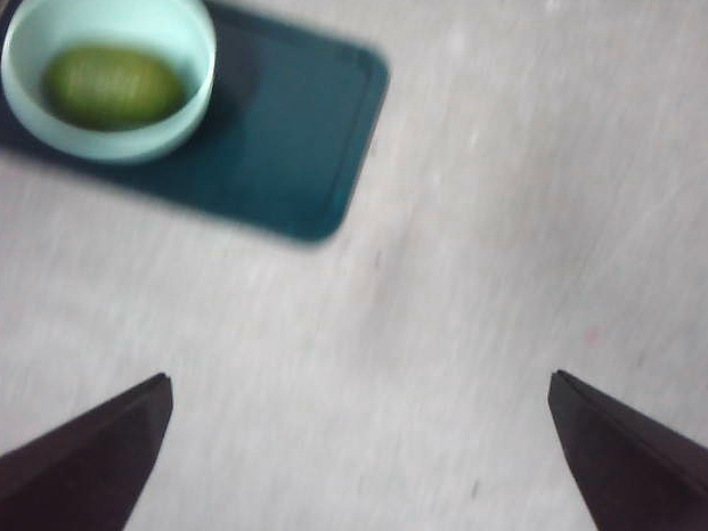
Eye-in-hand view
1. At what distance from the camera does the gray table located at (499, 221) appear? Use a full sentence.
From where the picture was taken, the gray table located at (499, 221) is about 372 millimetres away.
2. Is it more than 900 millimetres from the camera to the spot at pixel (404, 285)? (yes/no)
No.
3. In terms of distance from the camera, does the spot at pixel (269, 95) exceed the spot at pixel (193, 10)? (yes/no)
Yes.
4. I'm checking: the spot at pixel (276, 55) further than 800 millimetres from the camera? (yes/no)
No.
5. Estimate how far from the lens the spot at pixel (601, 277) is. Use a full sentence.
Along the camera's viewing axis, the spot at pixel (601, 277) is 370 millimetres out.
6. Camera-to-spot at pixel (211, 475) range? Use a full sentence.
The spot at pixel (211, 475) lies at roughly 323 millimetres from the camera.
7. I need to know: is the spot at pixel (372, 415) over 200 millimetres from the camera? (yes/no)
Yes.
